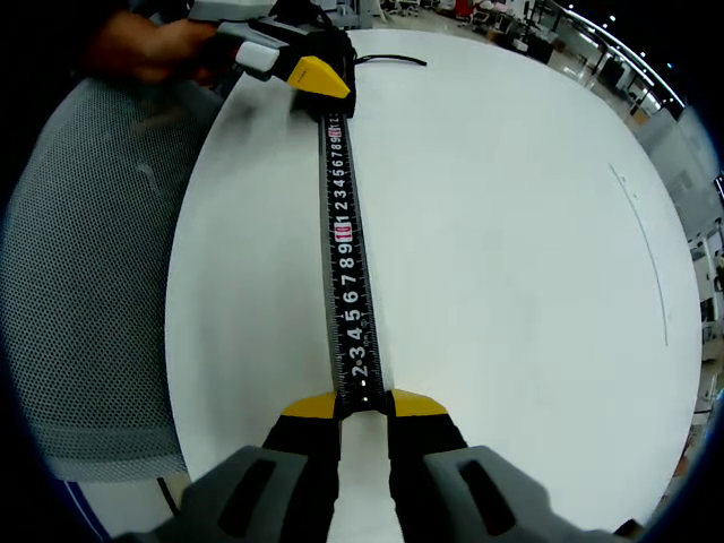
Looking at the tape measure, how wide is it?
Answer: 0.022 m
